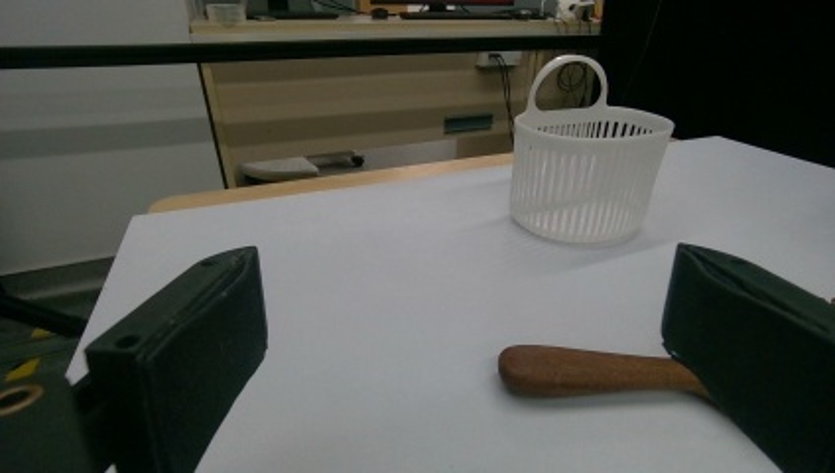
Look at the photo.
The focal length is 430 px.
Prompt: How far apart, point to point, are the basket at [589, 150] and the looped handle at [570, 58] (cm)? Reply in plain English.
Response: The real-world distance between the basket at [589, 150] and the looped handle at [570, 58] is approximately 11.1 centimeters.

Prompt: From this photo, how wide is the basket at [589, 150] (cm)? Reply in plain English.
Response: A grasp on the basket at [589, 150] requires a jaw opening of about 12.0 centimeters.

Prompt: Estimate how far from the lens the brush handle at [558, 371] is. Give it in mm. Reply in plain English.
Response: The depth of the brush handle at [558, 371] is 218 millimeters.

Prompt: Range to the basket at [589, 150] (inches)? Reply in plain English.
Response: The range from the camera to the basket at [589, 150] is 12.7 inches.

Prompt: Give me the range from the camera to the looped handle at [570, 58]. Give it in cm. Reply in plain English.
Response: In camera coordinates, the looped handle at [570, 58] has a depth of 38.0 centimeters.

